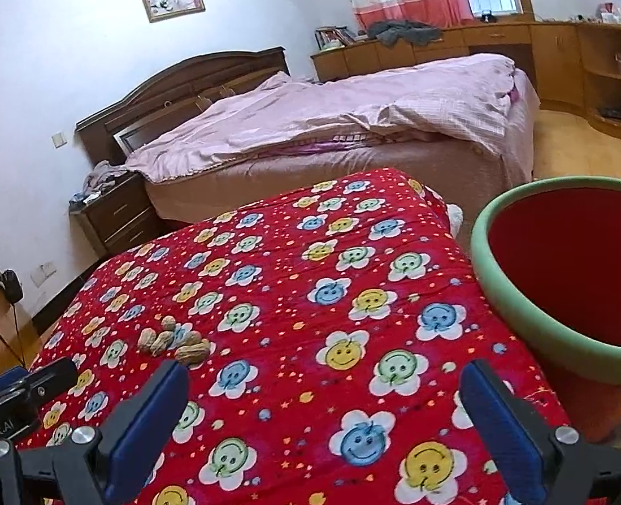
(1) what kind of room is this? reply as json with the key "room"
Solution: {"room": "bedroom"}
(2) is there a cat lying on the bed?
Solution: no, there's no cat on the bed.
(3) Is it the surface at (93, 78) or the cloth at (321, 495) that's farther from the camera?
Solution: The surface at (93, 78).
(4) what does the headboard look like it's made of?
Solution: dark brown wood
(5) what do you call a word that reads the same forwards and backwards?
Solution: it's called a palindrome.
(6) Find the distance between the surface at (303, 109) and the camera.
Solution: 170.6 centimeters or so.
